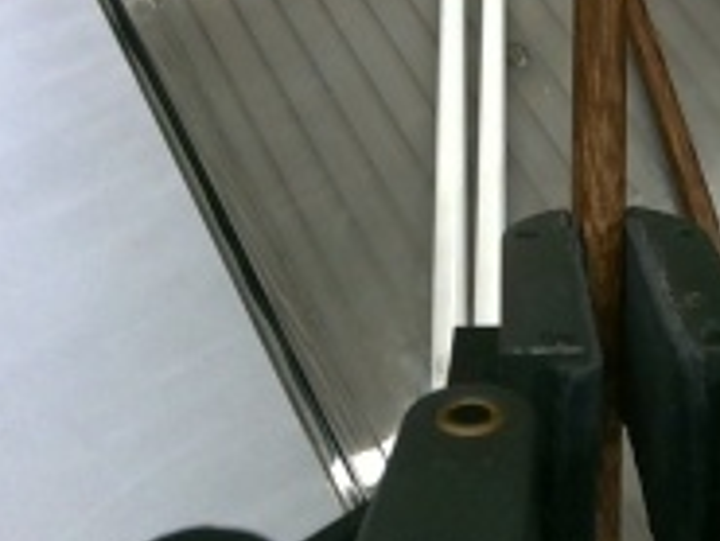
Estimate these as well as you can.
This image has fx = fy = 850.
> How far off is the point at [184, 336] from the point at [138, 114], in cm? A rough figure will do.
6 cm
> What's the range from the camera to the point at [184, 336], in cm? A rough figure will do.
20 cm
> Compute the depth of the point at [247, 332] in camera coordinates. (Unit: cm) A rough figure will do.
20 cm
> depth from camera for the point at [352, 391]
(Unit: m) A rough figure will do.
0.19 m
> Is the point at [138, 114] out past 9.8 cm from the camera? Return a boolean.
True
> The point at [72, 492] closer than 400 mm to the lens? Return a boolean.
True
